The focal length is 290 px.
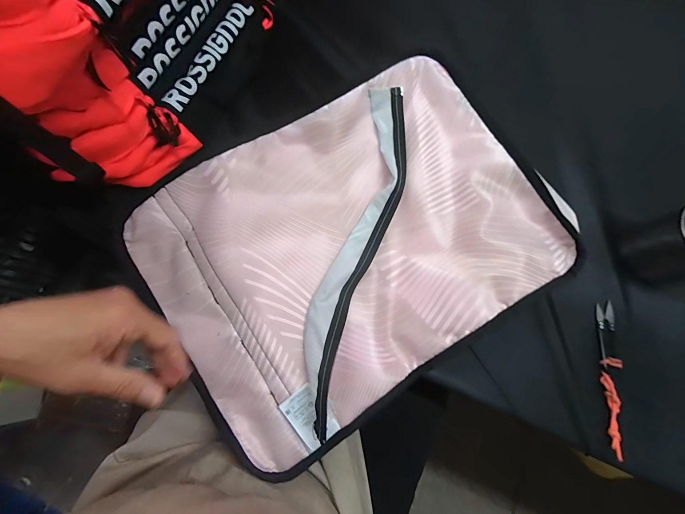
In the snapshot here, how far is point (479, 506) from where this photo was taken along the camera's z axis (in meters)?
0.976

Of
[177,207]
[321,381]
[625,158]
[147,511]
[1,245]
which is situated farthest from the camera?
[1,245]

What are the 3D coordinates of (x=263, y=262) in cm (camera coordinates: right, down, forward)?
(-9.5, 0.7, 34.7)

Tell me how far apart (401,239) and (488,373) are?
0.211 meters

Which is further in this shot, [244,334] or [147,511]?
[244,334]

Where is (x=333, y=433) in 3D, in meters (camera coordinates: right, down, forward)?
(-0.010, 0.208, 0.343)

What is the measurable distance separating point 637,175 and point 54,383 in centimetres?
78.0

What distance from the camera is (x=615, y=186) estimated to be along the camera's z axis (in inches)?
18.91

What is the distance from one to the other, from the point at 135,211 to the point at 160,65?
217 millimetres

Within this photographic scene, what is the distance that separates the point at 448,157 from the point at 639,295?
353 millimetres

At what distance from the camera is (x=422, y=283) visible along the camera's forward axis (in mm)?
382

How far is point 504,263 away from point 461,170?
13.7cm

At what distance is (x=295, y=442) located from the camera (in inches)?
13.14

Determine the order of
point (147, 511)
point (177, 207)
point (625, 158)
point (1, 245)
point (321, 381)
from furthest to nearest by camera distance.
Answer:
point (1, 245) → point (625, 158) → point (177, 207) → point (321, 381) → point (147, 511)

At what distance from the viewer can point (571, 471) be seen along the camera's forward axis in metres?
1.026

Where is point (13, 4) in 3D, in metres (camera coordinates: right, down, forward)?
(-0.277, -0.212, 0.245)

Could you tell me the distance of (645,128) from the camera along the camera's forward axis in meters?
0.510

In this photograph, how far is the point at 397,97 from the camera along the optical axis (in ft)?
1.313

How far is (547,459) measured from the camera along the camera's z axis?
1.097 m

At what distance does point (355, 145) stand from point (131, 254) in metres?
0.314

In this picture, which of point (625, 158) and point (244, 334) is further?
point (625, 158)

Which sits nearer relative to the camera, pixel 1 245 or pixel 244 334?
pixel 244 334

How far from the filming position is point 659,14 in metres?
0.588
